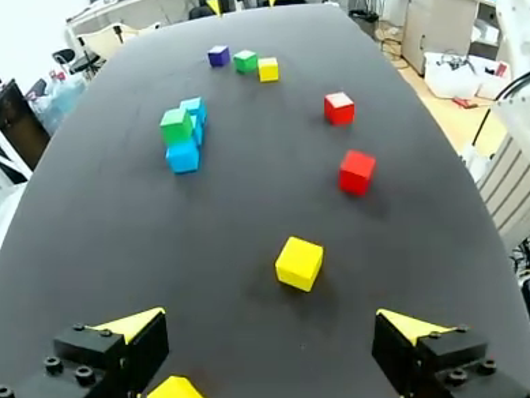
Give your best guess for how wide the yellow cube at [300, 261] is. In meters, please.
To grasp the yellow cube at [300, 261], the gripper must open about 0.033m.

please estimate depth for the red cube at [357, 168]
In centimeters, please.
The distance between the lens and the red cube at [357, 168] is 27.7cm.

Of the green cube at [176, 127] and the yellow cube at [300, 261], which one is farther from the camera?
Measured from the camera, the farther of the yellow cube at [300, 261] and the green cube at [176, 127] is the green cube.

